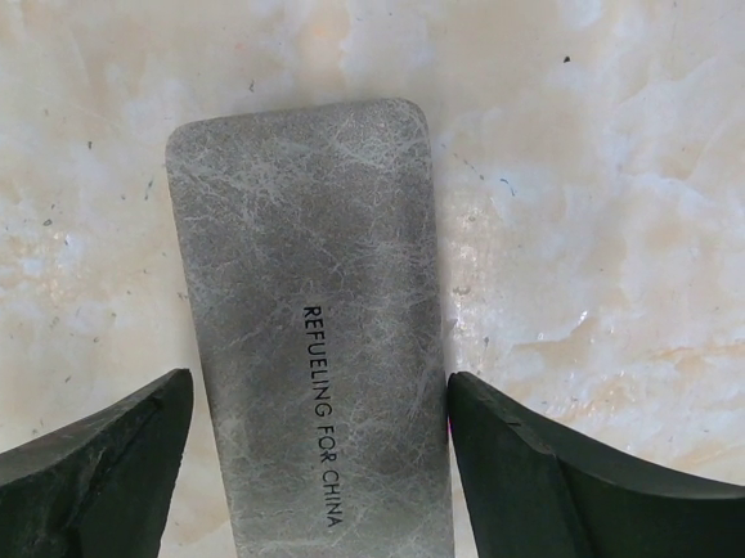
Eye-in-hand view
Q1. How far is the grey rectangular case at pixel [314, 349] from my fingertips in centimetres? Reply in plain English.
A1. About 2.0 centimetres from the grey rectangular case at pixel [314, 349].

